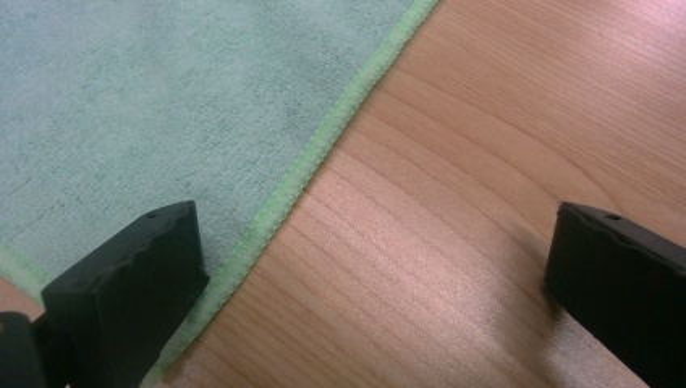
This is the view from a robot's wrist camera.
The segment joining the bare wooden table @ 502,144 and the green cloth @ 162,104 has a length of 4.5 inches.
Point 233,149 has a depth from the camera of 4.4 inches.
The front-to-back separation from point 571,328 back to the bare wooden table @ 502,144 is 0.9 inches.
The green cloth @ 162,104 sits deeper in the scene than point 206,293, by 1.0 inches.
